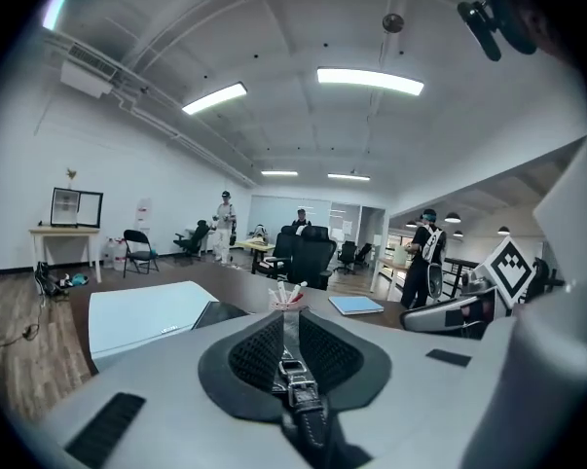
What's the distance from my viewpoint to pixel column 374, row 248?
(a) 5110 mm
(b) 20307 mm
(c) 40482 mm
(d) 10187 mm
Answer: a
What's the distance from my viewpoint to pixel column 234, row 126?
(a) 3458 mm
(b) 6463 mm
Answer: a
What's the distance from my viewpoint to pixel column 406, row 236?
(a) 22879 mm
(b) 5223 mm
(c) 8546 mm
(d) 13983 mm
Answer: b
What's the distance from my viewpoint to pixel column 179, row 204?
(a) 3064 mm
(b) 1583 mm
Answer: a
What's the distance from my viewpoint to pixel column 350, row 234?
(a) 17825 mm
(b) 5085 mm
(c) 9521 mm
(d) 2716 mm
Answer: b
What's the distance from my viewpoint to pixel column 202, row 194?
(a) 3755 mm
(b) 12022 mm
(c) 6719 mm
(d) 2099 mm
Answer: a
